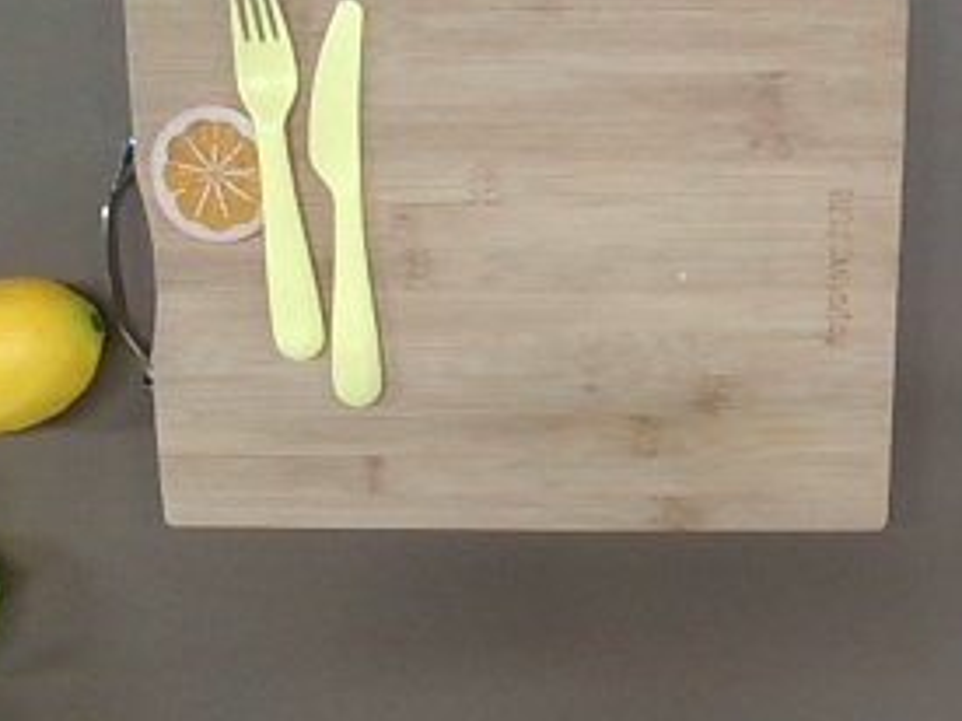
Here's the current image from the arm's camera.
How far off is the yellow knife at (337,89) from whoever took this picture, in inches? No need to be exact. It's roughly 23 in from the lens.
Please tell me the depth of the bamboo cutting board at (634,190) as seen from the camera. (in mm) Roughly 584 mm.
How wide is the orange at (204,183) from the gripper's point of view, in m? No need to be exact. roughly 0.05 m
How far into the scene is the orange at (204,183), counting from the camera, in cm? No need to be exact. That's 58 cm.
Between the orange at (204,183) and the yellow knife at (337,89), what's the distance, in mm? Around 71 mm, point to point.
